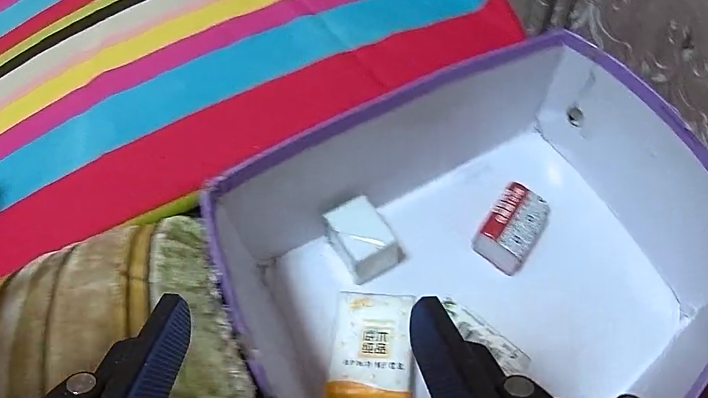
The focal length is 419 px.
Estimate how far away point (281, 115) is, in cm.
26.6
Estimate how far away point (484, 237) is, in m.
0.28
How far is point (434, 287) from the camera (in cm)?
29.0
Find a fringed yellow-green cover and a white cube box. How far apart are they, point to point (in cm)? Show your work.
Fringed yellow-green cover: at (89, 306), depth ≈ 15.6 cm
White cube box: at (363, 238), depth ≈ 27.9 cm
Difference in the image plane ≈ 13.3 cm
Depth difference = 27.9 - 15.6 = 12.3 cm
Total distance = √(difference in the image plane² + depth difference²) = √(13.3² + 12.3²) = 18.1 cm
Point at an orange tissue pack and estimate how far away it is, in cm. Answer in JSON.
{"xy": [370, 350], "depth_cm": 24.6}
